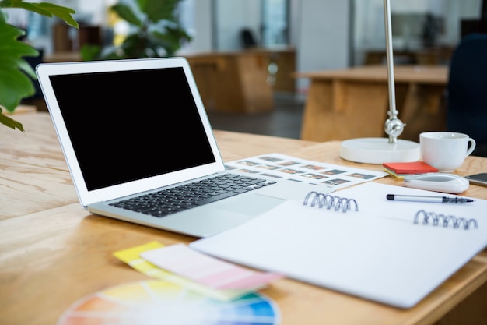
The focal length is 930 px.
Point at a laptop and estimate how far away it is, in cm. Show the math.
Position in the image: (150, 146)
Endpoints: (36, 69), (253, 217)
Size in the image = sqrt((253 - 36)^2 + (217 - 69)^2) = 263 px
True size ≈ 42.2 cm
Distance = focal length * true size / size in the image = 930 * 42.2 / 263 = 149.2 cm
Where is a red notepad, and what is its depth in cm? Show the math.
Position in the image: (408, 168)
Endpoints: (383, 168), (437, 169)
Size in the image = sqrt((437 - 383)^2 + (169 - 168)^2) = 54 px
True size ≈ 9.7 cm
Distance = focal length * true size / size in the image = 930 * 9.7 / 54 = 167.1 cm
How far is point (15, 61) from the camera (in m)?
1.162
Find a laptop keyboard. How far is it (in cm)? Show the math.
Position in the image: (191, 194)
Endpoints: (112, 205), (274, 181)
Size in the image = sqrt((274 - 112)^2 + (205 - 181)^2) = 164 px
True size ≈ 25.8 cm
Distance = focal length * true size / size in the image = 930 * 25.8 / 164 = 146.3 cm
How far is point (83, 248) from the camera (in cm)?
129.2
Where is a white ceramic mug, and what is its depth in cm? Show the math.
Position in the image: (445, 149)
Endpoints: (421, 149), (474, 148)
Size in the image = sqrt((474 - 421)^2 + (149 - 148)^2) = 53 px
True size ≈ 9.9 cm
Distance = focal length * true size / size in the image = 930 * 9.9 / 53 = 173.7 cm
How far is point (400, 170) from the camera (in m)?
1.669
